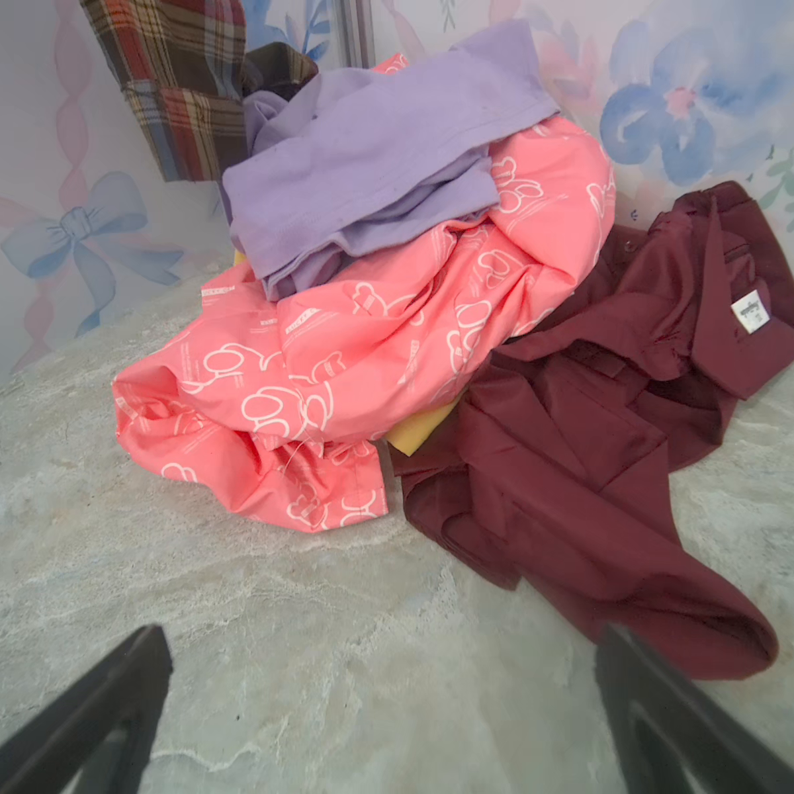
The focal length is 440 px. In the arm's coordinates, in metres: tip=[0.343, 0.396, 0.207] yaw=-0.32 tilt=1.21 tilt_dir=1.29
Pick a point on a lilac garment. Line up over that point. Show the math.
Lilac garment: pixel (370, 163)
Where the gripper would land: (410, 760)
Gap right in the picture ≈ -0.008 m
Gap up in the picture ≈ 0.302 m
Picture right, in the arm's axes = (cos(yaw), sin(yaw)) = (cos(-0.32), sin(-0.32)) = (0.949, -0.315)
Picture up, in the arm's axes = (-sin(yaw), cos(yaw)) = (0.315, 0.949)
Move = gap right × picture right + gap up × picture up = -0.008 × (0.949, -0.315) + 0.302 × (0.315, 0.949) = (0.088, 0.289) m
Goal = tip + move = (0.343, 0.396) + (0.088, 0.289) = (0.431, 0.685) m
Distance to move = √(0.088² + 0.289²) = 0.302 m
Lined up before moving (within 0.02 m)? 0.302 ≥ 0.02, so no
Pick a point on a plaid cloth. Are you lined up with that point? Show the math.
Plaid cloth: pixel (180, 64)
Where the gripper would land: (410, 760)
Gap right in the picture ≈ -0.130 m
Gap up in the picture ≈ 0.331 m
Picture right, in the arm's axes = (cos(yaw), sin(yaw)) = (cos(-0.32), sin(-0.32)) = (0.949, -0.315)
Picture up, in the arm's axes = (-sin(yaw), cos(yaw)) = (0.315, 0.949)
Move = gap right × picture right + gap up × picture up = -0.130 × (0.949, -0.315) + 0.331 × (0.315, 0.949) = (-0.019, 0.355) m
Goal = tip + move = (0.343, 0.396) + (-0.019, 0.355) = (0.324, 0.751) m
Distance to move = √((-0.019)² + 0.355²) = 0.356 m
Lined up (within 0.02 m)? 0.356 ≥ 0.02, so no
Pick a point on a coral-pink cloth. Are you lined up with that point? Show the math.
Coral-pink cloth: pixel (255, 409)
Where the gripper would land: (410, 760)
Gap right in the picture ≈ -0.089 m
Gap up in the picture ≈ 0.163 m
Picture right, in the arm's axes = (cos(yaw), sin(yaw)) = (cos(-0.32), sin(-0.32)) = (0.949, -0.315)
Picture up, in the arm's axes = (-sin(yaw), cos(yaw)) = (0.315, 0.949)
Move = gap right × picture right + gap up × picture up = -0.089 × (0.949, -0.315) + 0.163 × (0.315, 0.949) = (-0.033, 0.183) m
Goal = tip + move = (0.343, 0.396) + (-0.033, 0.183) = (0.310, 0.579) m
Distance to move = √((-0.033)² + 0.183²) = 0.186 m
Lined up (within 0.02 m)? 0.186 ≥ 0.02, so no
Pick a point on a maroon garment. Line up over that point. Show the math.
Maroon garment: pixel (599, 403)
Where the gripper would land: (410, 760)
Gap right in the picture ≈ 0.137 m
Gap up in the picture ≈ 0.172 m
Picture right, in the arm's axes = (cos(yaw), sin(yaw)) = (cos(-0.32), sin(-0.32)) = (0.949, -0.315)
Picture up, in the arm's axes = (-sin(yaw), cos(yaw)) = (0.315, 0.949)
Move = gap right × picture right + gap up × picture up = 0.137 × (0.949, -0.315) + 0.172 × (0.315, 0.949) = (0.184, 0.120) m
Goal = tip + move = (0.343, 0.396) + (0.184, 0.120) = (0.527, 0.516) m
Distance to move = √(0.184² + 0.120²) = 0.220 m
Lined up before moving (within 0.02 m)? 0.220 ≥ 0.02, so no
